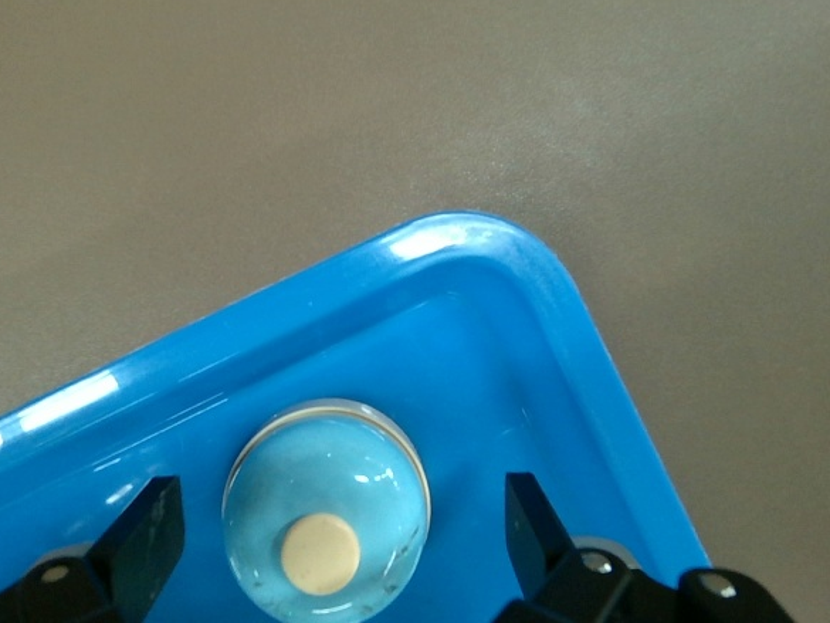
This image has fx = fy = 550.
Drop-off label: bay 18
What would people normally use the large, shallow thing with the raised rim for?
Holding or carrying items
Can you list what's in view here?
Blue tray, round shiny object with a cream disc, black gripper fingers, greyish-brown surface
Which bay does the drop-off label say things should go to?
Bay 18
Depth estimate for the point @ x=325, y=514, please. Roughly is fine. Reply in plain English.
I'd say 14 centimeters.
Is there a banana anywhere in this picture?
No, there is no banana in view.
